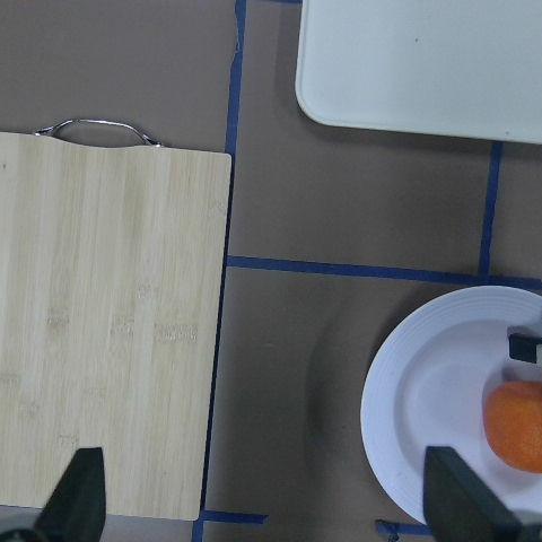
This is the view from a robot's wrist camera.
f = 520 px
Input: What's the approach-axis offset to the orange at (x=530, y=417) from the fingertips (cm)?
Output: Around 25.8 centimetres to go.
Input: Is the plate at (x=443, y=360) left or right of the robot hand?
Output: The answer is right.
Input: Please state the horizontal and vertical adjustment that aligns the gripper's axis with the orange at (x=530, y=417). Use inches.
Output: It's 9.6 inches right and 3.5 inches down.
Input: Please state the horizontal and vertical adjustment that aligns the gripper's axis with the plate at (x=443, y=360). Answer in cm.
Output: The gripper should go 19.3 centimetres right and 5.7 centimetres down.
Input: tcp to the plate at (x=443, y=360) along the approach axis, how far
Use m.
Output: Around 0.313 metres forward.
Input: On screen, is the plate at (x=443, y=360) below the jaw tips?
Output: No.
